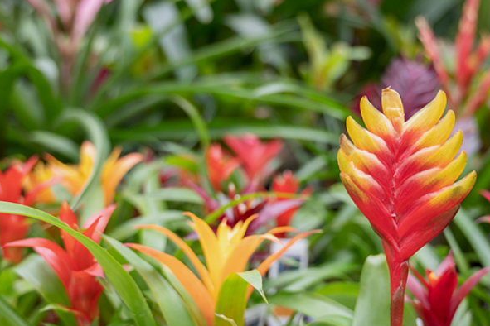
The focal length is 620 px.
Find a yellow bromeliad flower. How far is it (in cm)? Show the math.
Pixel: (216, 256)
Endpoints: (127, 245), (314, 232)
Size in pixels = sqrt((314 - 127)^2 + (245 - 232)^2) = 187 px
True size ≈ 15.1 cm
Depth = focal length * true size / size in pixels = 620 * 15.1 / 187 = 50.1 cm
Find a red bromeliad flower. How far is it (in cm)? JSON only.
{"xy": [402, 193], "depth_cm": 40.2}
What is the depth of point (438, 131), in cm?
40.0
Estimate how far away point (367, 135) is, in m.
0.402
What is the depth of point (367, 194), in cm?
39.6
